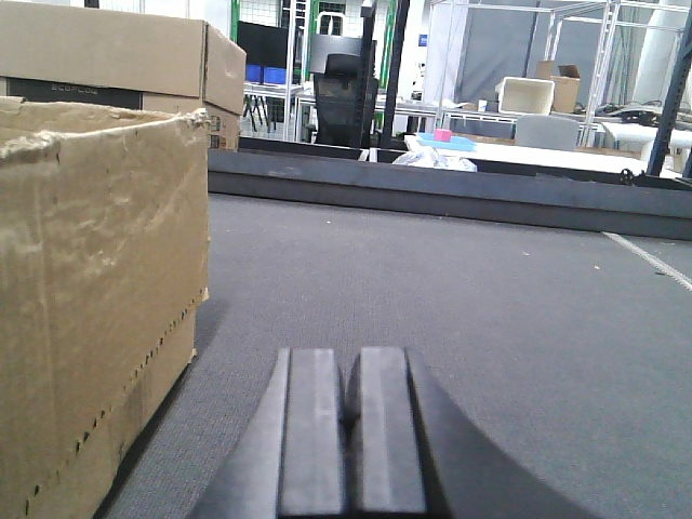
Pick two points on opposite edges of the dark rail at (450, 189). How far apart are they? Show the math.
Physical size ≈ 7.9 cm
Edge pixels: (448, 215), (452, 171)
Size in pixels = √((452 - 448)² + (215 - 171)²) = 44 px
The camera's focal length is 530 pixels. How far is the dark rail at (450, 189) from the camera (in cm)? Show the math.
Depth = focal length × physical size / size in pixels = 530 × 7.9 / 44 = 95.2 cm
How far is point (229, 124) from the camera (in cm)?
135.7
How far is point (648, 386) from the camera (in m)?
0.466
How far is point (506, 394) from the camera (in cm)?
43.8
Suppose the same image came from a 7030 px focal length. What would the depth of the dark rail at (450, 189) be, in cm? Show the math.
Depth = focal length × physical size / size in pixels = 7030 × 7.9 / 44 = 1262.2 cm
